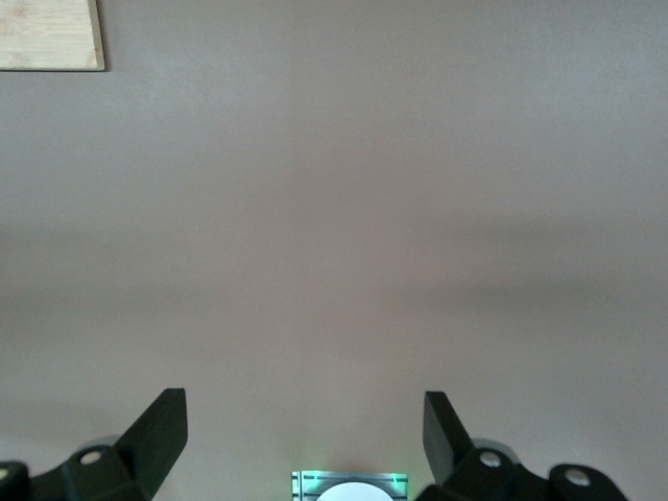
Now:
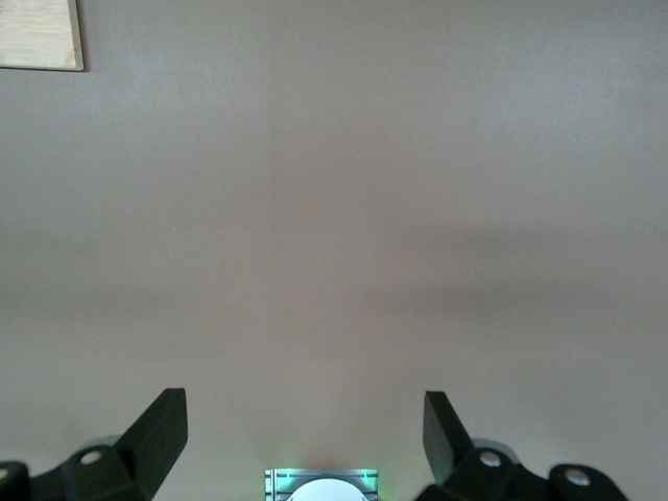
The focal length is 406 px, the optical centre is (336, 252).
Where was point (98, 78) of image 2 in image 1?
[119, 77]
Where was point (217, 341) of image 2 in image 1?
[242, 341]
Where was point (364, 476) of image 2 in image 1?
[394, 480]
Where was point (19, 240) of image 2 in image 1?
[48, 241]
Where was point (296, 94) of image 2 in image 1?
[318, 86]
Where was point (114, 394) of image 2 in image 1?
[141, 392]
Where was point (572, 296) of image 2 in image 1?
[617, 295]
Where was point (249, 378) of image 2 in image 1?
[275, 378]
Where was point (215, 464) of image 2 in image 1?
[242, 465]
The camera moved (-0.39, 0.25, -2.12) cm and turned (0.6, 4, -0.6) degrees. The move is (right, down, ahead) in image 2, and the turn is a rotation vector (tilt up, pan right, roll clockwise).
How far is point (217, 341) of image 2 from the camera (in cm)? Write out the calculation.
Match in image 1: (242, 341)
Lens distortion: small
With the camera's turn undone = (242, 341) rotated by (-0.6, -4, 0.6) degrees = (210, 346)
Disparity in x = 210 − 217 = -7 px, too small to triangulate
Depth ≈ 61.8 cm
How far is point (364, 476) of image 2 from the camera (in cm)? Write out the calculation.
Match in image 1: (394, 480)
Lens distortion: small
With the camera's turn undone = (394, 480) rotated by (-0.6, -4, 0.6) degrees = (363, 484)
Disparity in y = 484 − 476 = 8 px, too small to triangulate
Depth ≈ 69.6 cm
